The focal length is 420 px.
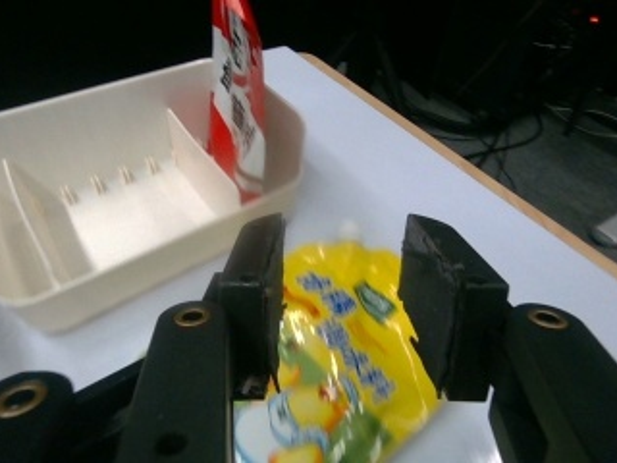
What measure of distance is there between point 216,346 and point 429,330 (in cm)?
4.4

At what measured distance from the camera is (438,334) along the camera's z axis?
0.080 meters

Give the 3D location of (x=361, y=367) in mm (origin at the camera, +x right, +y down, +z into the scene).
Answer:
(33, 84, 259)

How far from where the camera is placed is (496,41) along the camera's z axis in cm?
128.9

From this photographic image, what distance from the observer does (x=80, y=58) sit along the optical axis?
115.0 centimetres

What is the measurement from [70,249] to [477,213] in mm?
349

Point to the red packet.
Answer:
[238,99]

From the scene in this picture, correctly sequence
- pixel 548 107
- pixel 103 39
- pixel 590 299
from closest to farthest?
pixel 590 299 → pixel 103 39 → pixel 548 107

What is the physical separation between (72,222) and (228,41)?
0.194 m

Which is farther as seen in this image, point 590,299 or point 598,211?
point 598,211

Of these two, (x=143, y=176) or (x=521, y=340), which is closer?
(x=521, y=340)

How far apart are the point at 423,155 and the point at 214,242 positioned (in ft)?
0.813

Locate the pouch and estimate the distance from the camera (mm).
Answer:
[338,338], 270 mm

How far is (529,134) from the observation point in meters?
1.610

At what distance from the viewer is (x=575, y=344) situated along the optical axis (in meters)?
0.062

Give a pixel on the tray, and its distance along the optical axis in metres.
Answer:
(89, 215), 0.350 metres

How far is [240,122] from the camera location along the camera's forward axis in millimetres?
304

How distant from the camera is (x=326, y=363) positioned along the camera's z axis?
257 mm

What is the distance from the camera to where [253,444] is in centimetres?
22.4

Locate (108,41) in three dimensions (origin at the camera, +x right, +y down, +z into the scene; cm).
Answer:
(-56.1, -53.4, 116.1)
